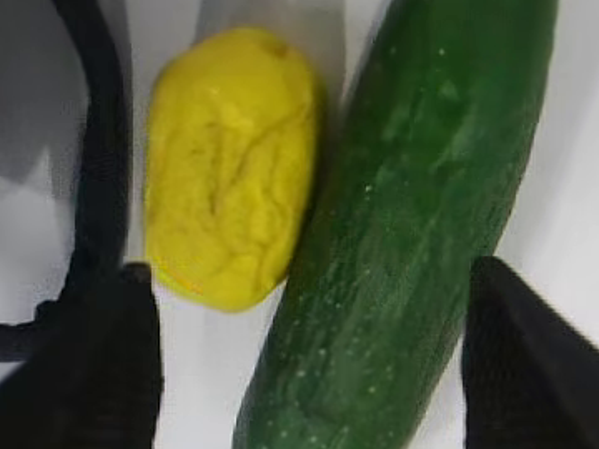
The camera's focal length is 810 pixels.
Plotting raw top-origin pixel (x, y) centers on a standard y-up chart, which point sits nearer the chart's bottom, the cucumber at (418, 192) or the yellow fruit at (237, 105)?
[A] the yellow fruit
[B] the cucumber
A
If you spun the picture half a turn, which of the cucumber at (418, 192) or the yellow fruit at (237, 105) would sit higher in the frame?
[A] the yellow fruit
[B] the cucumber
B
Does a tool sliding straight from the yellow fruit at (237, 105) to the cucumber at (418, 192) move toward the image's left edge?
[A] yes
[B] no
B
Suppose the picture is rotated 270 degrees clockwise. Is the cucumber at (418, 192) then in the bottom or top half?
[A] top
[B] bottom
A
